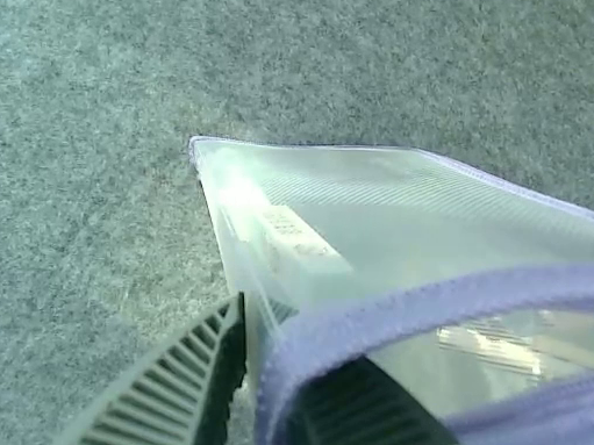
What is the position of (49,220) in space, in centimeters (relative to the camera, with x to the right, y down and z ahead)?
(-12.2, -0.1, 25.7)

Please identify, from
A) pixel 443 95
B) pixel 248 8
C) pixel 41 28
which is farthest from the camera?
pixel 443 95

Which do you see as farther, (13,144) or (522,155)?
(522,155)

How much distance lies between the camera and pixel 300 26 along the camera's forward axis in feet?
1.022

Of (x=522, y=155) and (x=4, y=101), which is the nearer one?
(x=4, y=101)

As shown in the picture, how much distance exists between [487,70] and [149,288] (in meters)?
0.255

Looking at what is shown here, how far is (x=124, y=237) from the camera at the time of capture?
267 millimetres

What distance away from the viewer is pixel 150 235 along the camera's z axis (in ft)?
0.888

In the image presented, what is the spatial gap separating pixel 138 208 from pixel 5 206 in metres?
0.062

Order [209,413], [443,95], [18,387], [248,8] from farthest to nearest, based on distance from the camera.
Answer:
[443,95]
[248,8]
[18,387]
[209,413]

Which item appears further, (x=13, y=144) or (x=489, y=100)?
(x=489, y=100)

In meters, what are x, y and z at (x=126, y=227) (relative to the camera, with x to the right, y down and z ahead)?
(-0.087, 0.002, 0.268)

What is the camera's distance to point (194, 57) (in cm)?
28.9

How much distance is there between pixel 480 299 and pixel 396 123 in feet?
0.749

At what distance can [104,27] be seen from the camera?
0.908ft

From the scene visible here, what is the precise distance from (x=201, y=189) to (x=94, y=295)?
0.250 feet

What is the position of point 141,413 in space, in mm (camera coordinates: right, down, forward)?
(-27, 33, 91)

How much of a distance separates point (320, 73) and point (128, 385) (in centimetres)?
24.8

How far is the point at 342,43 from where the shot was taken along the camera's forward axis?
0.319 meters

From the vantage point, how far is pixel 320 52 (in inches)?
12.34

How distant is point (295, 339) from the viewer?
0.107 meters

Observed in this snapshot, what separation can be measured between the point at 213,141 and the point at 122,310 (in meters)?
0.101

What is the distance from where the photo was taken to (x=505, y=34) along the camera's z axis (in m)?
0.357
